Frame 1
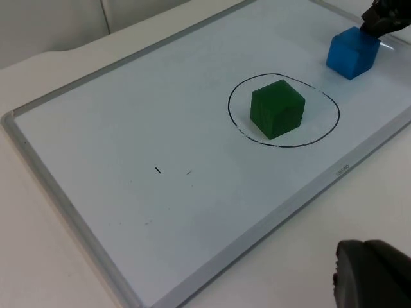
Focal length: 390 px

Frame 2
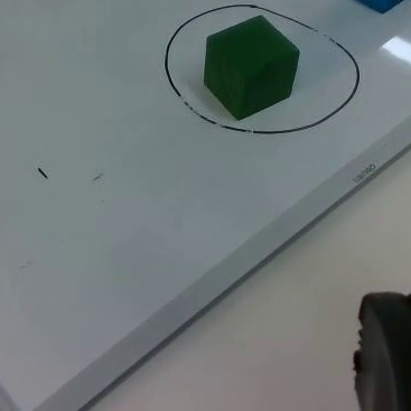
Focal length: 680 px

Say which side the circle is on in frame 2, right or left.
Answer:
right
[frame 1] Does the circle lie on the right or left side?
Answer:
right
